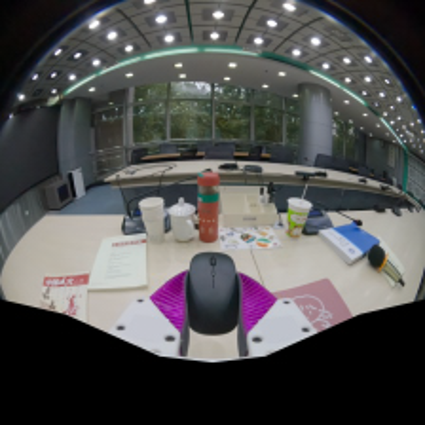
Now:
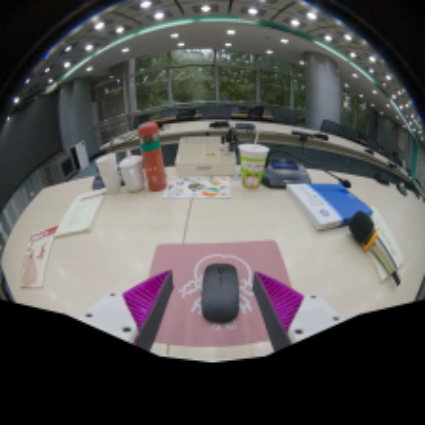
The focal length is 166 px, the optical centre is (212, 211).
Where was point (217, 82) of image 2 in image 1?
[213, 118]
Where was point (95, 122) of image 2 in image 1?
[93, 150]
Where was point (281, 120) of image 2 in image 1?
[278, 158]
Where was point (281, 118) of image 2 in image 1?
[278, 156]
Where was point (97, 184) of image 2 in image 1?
[129, 228]
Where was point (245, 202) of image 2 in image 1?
[295, 250]
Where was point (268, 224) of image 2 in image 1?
[319, 267]
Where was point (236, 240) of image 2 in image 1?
[304, 283]
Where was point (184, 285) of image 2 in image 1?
hidden
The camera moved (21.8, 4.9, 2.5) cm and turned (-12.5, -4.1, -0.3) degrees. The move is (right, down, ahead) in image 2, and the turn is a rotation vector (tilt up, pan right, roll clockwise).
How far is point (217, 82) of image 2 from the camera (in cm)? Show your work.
Match in image 1: (213, 118)
Lens distortion: too large to triangulate
Depth ≈ 382.5 cm
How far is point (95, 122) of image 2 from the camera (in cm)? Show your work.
Match in image 1: (93, 150)
Lens distortion: too large to triangulate
Depth ≈ 380.4 cm
